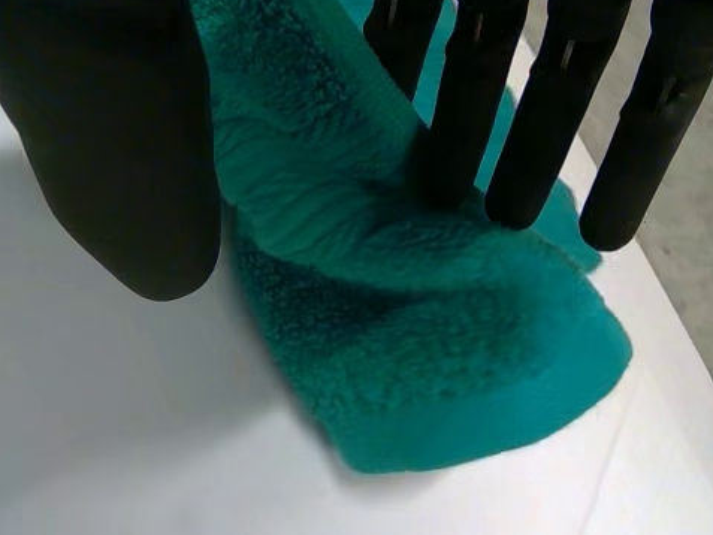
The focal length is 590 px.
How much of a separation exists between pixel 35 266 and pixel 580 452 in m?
0.227

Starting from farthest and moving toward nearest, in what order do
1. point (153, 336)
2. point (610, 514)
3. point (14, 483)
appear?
point (610, 514), point (153, 336), point (14, 483)

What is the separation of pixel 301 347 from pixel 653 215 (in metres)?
0.470

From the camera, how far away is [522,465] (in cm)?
21.9

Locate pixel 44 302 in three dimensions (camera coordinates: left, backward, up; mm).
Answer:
(63, -124, -7)

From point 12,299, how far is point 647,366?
1.234 ft

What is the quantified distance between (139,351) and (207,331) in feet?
0.061

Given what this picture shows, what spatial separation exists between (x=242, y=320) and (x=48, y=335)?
0.048 metres

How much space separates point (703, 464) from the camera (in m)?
0.393

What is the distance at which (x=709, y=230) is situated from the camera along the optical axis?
496 millimetres

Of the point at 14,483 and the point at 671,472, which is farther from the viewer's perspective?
the point at 671,472

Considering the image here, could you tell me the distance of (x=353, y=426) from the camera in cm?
15.0

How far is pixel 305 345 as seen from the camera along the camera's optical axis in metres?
0.151

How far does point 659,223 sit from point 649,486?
0.298 meters

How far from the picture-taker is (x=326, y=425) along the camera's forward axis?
15.6 centimetres

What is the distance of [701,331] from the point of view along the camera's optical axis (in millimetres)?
519

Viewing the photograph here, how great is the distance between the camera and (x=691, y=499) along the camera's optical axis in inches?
12.89

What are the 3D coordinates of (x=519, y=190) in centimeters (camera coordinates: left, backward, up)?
(-3.9, -14.1, 1.9)

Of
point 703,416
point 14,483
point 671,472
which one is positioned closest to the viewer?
point 14,483

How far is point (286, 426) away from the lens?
152 mm

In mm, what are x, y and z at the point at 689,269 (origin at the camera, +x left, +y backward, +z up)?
(-302, -512, -2)
